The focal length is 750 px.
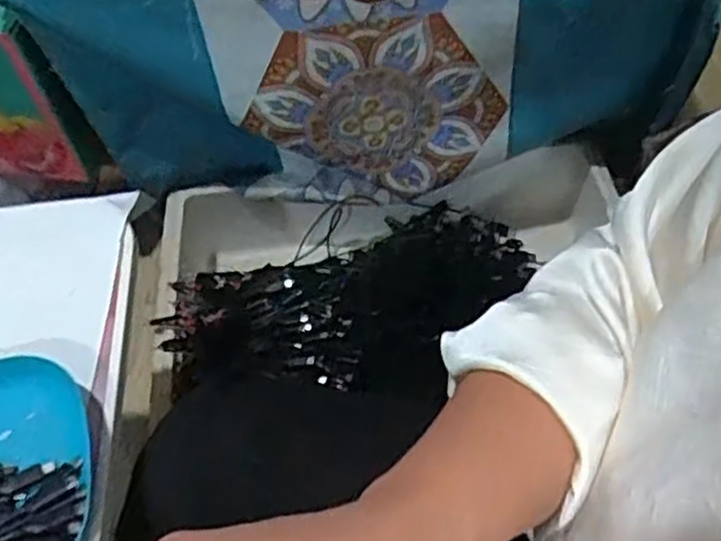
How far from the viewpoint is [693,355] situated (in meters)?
0.280

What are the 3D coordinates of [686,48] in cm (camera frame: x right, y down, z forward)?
(36.2, -24.7, 79.8)

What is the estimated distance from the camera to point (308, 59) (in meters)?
0.766

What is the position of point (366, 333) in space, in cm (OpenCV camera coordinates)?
(0.7, 6.6, 83.9)

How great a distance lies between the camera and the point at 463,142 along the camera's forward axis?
2.900 ft

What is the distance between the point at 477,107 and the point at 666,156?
1.709 feet

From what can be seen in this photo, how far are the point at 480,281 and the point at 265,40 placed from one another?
414 millimetres

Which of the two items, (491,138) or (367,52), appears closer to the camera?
(367,52)

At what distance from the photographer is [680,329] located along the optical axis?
0.946ft

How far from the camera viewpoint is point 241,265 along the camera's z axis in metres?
1.098

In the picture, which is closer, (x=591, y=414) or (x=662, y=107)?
(x=591, y=414)

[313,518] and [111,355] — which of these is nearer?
[313,518]

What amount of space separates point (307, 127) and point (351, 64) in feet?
0.314

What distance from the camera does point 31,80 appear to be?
797 mm

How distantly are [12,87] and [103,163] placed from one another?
0.463 feet

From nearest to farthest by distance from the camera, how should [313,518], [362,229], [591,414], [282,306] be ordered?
[313,518], [591,414], [282,306], [362,229]

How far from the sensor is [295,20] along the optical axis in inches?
28.46

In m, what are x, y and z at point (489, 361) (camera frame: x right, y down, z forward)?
(0.056, 0.038, 0.328)

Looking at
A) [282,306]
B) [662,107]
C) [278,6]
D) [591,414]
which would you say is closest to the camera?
[591,414]

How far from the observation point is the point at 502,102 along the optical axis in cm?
84.7

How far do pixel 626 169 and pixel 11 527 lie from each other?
834 millimetres

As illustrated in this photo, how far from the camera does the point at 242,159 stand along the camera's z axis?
0.920 meters

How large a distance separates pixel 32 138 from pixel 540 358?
737mm
